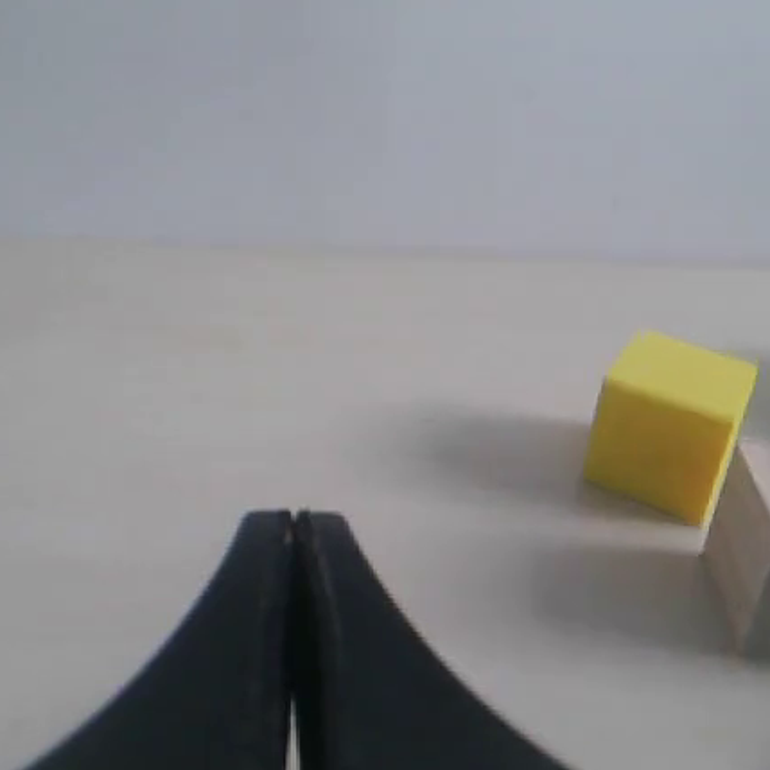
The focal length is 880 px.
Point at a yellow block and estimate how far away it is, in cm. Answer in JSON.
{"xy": [673, 399], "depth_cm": 41.4}
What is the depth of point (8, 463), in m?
0.455
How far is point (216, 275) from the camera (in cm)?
65.4
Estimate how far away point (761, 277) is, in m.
0.675
